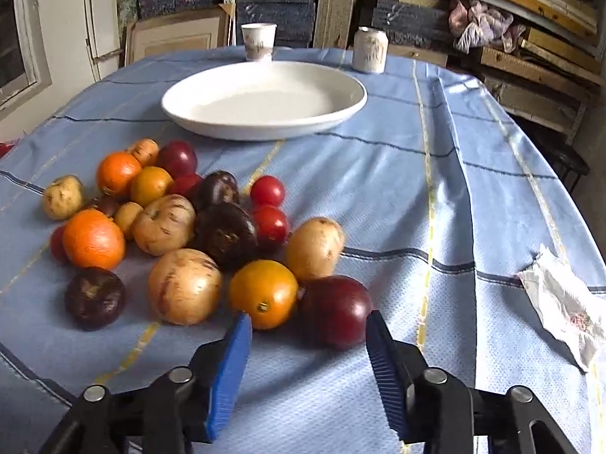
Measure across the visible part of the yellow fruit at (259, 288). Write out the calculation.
Real span ~ 3.5 cm
Opposite edges: (240, 269), (289, 317)
Span in pixels = sqrt((289 - 240)**2 + (317 - 269)**2) = 69 px
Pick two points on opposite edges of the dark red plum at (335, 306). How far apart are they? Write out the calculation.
Real span ~ 3.8 cm
Opposite edges: (325, 347), (344, 276)
Span in pixels = sqrt((344 - 325)**2 + (347 - 276)**2) = 73 px
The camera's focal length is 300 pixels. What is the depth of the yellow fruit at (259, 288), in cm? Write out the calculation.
Depth = focal length * real span / span in pixels = 300 * 3.5 / 69 = 15.2 cm
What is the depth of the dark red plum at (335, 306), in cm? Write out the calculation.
Depth = focal length * real span / span in pixels = 300 * 3.8 / 73 = 15.6 cm
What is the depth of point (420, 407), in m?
0.069
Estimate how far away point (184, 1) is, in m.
1.121
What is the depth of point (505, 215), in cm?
24.3
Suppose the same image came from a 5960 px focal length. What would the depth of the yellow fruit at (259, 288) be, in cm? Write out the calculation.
Depth = focal length * real span / span in pixels = 5960 * 3.5 / 69 = 302.3 cm
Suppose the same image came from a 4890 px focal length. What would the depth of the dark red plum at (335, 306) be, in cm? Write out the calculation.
Depth = focal length * real span / span in pixels = 4890 * 3.8 / 73 = 254.5 cm
